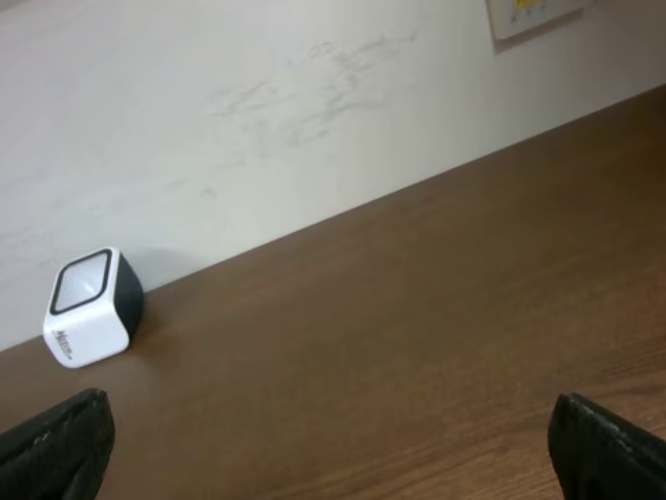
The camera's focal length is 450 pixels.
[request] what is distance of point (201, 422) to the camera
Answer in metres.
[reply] About 0.372 metres
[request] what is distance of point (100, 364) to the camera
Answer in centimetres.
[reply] About 51.2 centimetres
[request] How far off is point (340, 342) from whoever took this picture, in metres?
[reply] About 0.399 metres
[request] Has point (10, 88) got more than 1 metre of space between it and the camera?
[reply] No
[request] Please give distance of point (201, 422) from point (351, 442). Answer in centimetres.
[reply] About 13.9 centimetres
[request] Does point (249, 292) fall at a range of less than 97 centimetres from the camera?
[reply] Yes
